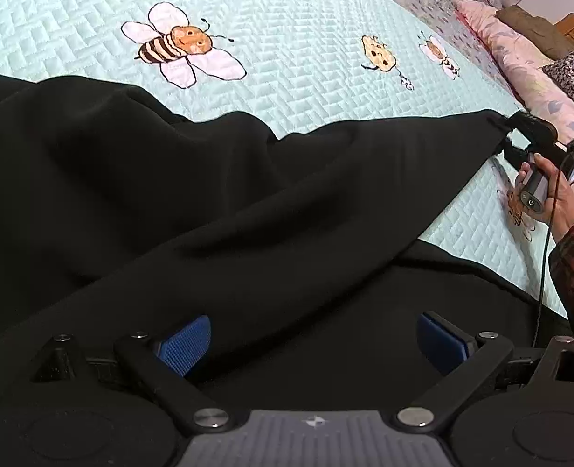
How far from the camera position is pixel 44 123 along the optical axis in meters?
0.168

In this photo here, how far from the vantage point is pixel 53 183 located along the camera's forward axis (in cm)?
16.7

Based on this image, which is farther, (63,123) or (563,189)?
(563,189)

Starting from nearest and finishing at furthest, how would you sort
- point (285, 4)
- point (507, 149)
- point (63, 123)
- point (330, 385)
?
1. point (63, 123)
2. point (330, 385)
3. point (285, 4)
4. point (507, 149)

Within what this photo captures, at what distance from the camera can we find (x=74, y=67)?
23.2 cm

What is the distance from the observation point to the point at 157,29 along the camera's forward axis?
0.295 metres

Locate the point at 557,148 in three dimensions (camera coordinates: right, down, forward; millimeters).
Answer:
(387, -125, 380)

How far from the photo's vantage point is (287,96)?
340 millimetres

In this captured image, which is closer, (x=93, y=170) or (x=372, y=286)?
(x=93, y=170)

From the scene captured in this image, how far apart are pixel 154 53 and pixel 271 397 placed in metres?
0.303

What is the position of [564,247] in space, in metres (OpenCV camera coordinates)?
(0.364, 0.019, 0.352)

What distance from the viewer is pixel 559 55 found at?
0.966 metres

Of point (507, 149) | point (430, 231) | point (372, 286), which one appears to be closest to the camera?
point (372, 286)

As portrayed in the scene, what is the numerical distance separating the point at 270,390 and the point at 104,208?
143mm

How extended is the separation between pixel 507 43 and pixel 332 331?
1453 millimetres

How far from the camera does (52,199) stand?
165 millimetres

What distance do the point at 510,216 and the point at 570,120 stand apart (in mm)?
688

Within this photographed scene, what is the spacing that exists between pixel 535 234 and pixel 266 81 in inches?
21.70

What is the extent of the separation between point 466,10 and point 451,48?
2.617 feet

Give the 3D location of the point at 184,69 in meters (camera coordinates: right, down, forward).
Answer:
(-0.097, -0.150, 0.289)

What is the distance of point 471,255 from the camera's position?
1.253 feet

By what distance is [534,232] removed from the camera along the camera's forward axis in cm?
53.3

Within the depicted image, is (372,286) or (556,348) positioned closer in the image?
(556,348)
